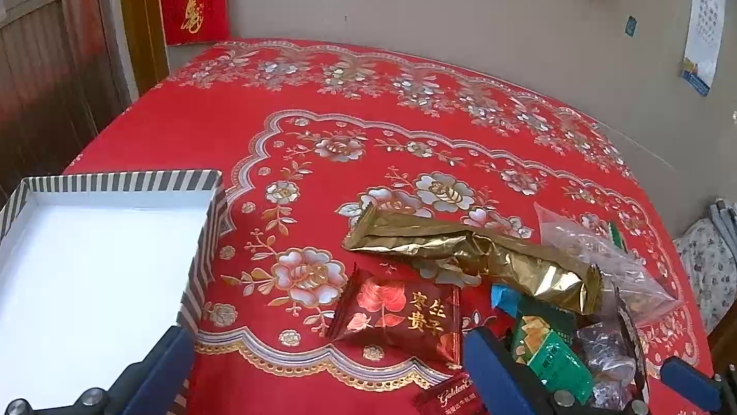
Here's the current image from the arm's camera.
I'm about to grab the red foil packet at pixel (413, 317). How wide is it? Something like 4.2 centimetres.
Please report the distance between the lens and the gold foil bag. I'd say 15.9 centimetres.
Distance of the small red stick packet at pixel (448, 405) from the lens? Roughly 15.4 centimetres from the viewpoint.
